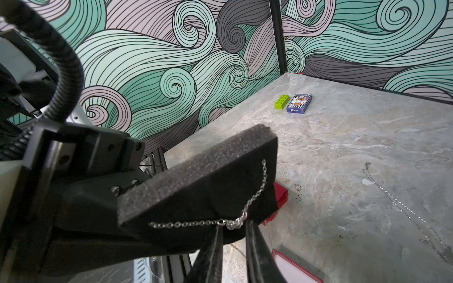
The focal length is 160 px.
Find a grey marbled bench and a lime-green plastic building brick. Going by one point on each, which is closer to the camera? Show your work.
Grey marbled bench: at (367, 127), depth ~ 43.3 cm
Lime-green plastic building brick: at (281, 101), depth ~ 62.8 cm
Compare the depths: 43.3 < 62.8
Closer to the camera: grey marbled bench
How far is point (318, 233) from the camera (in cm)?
30.4
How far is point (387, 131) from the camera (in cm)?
40.6
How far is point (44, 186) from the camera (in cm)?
8.8
